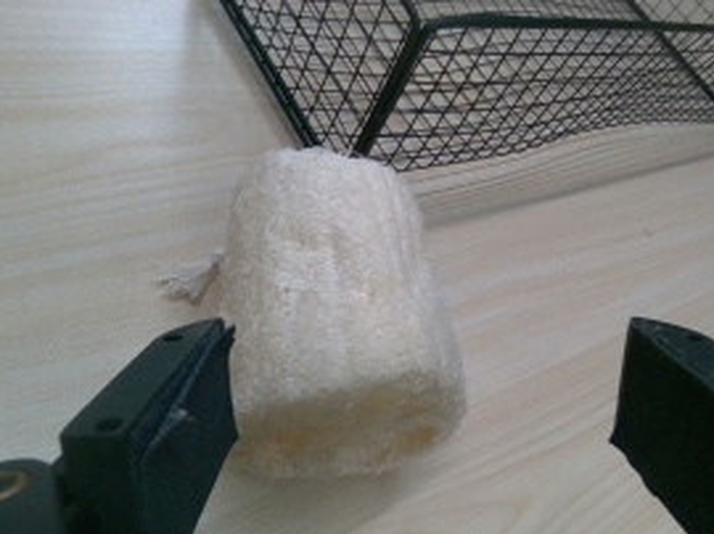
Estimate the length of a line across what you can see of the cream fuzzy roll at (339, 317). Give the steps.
Real size ~ 9.0 cm
Endpoints: (328, 150), (350, 472)
Size in pixels = sqrt((350 - 328)**2 + (472 - 150)**2) = 323 px
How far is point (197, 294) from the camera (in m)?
0.188
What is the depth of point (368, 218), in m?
0.148
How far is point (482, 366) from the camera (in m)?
0.220
